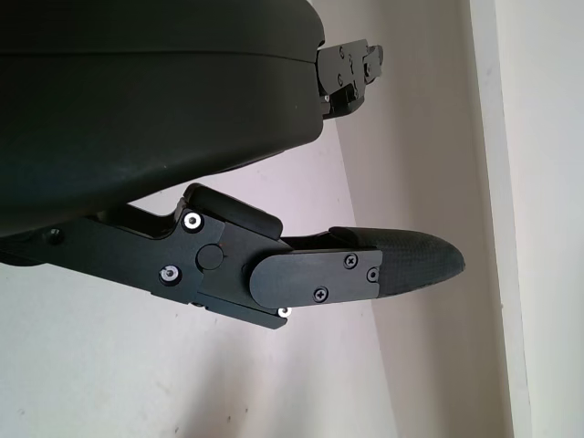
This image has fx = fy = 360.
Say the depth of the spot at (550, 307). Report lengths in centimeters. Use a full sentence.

Looking through the camera, the spot at (550, 307) is about 52.1 centimeters away.

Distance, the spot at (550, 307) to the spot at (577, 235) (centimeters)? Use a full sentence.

The spot at (550, 307) and the spot at (577, 235) are 11.4 centimeters apart.

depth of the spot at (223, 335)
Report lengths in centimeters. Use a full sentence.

The z-distance from the camera to the spot at (223, 335) is 26.9 centimeters.

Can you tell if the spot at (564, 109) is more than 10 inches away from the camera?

Yes.

